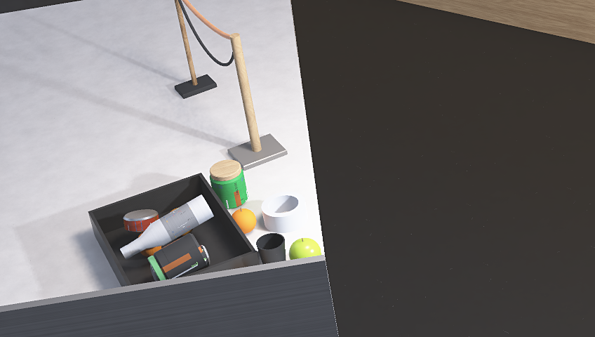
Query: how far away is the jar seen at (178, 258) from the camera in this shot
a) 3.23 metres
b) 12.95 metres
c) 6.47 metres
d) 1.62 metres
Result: a
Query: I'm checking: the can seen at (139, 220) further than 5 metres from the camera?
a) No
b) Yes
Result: a
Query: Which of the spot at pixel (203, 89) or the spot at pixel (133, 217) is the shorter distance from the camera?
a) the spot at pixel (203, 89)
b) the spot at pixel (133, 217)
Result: b
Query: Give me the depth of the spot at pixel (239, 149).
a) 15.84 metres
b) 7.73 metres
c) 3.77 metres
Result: c
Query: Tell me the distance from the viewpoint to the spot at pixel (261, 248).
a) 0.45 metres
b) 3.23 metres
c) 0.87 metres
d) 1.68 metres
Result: b
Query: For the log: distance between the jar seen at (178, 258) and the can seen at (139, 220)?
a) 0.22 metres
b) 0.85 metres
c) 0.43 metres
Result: a
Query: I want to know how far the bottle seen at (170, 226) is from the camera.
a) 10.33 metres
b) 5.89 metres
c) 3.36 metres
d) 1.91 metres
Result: c
